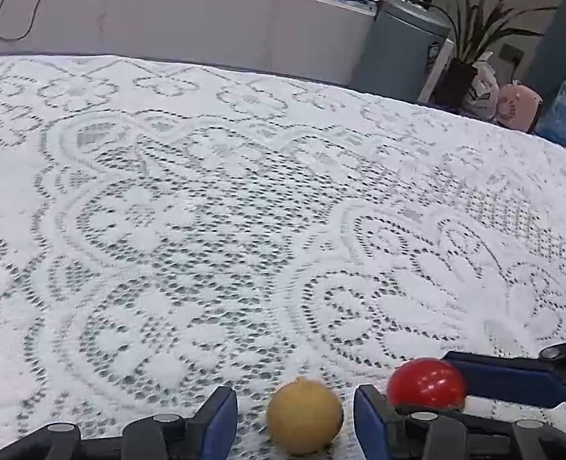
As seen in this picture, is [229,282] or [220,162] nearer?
[229,282]

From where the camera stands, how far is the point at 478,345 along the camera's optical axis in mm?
234

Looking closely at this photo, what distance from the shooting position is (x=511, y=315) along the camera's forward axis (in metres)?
0.264

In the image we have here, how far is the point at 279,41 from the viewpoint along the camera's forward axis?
161.3cm

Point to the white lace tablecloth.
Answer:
[165,239]

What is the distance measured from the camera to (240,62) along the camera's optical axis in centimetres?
161.9

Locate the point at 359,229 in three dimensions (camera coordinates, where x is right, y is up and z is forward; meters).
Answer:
(0.046, 0.001, 0.288)

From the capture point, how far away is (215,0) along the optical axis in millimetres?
1451

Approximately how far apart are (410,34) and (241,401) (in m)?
1.552

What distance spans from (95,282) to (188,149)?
5.18 inches

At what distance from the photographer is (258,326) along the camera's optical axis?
0.205 meters

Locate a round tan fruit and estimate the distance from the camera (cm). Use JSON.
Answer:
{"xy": [304, 417], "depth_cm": 15.1}

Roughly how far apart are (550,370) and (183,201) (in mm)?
196

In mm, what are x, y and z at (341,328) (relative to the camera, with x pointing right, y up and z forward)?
(27, -45, 218)

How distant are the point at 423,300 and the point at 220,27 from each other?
148.0 cm

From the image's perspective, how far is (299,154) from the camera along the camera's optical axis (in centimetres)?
33.9

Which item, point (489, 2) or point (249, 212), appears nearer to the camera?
point (249, 212)

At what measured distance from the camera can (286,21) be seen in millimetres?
1570

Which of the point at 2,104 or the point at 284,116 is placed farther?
the point at 284,116
